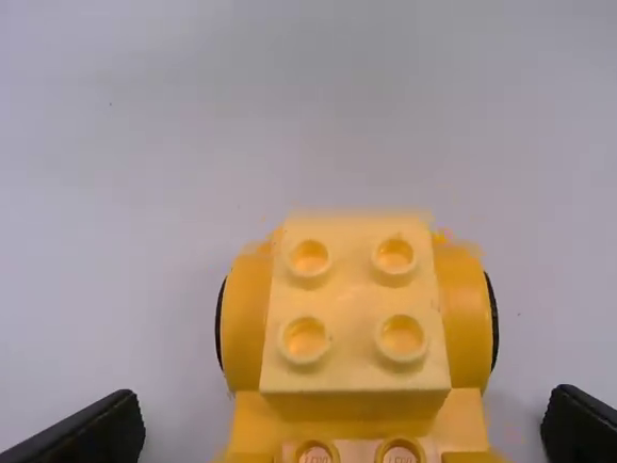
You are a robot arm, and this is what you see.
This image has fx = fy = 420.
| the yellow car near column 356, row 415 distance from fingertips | 1.9 centimetres. |
